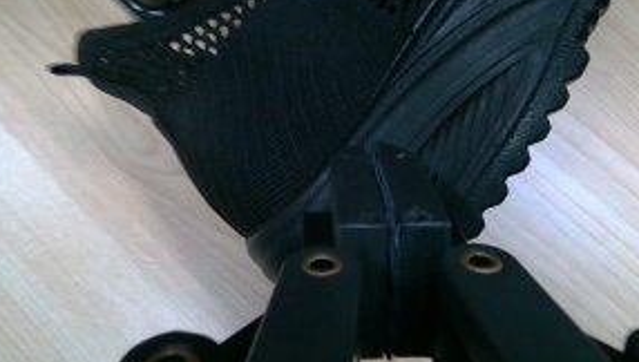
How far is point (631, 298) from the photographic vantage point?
0.619 ft

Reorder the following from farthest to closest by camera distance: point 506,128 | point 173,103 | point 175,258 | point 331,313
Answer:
point 175,258, point 173,103, point 506,128, point 331,313

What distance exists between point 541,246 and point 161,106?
6.00 inches

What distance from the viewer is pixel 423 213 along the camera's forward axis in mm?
79

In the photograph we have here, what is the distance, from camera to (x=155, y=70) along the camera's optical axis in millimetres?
163

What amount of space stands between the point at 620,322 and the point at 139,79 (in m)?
0.20

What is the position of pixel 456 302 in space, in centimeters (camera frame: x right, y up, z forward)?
(1.9, -1.6, 6.6)

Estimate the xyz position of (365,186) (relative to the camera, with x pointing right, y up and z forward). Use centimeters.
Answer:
(0.8, -0.1, 9.0)

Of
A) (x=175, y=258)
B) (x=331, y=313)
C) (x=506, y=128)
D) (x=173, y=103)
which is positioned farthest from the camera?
(x=175, y=258)

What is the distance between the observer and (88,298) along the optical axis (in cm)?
18.2

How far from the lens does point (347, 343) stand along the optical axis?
57 millimetres

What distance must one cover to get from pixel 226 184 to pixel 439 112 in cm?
6.5

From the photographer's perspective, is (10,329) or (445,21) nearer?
(445,21)

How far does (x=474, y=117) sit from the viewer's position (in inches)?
3.77

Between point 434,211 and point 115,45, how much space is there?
5.18 inches

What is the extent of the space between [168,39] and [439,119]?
104 millimetres

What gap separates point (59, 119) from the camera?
0.631 ft

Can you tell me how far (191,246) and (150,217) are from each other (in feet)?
0.06

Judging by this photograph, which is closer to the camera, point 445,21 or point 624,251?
point 445,21

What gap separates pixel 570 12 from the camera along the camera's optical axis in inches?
3.52

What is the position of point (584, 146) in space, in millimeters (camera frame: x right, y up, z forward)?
(110, 14, 198)

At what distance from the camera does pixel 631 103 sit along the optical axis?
0.20m
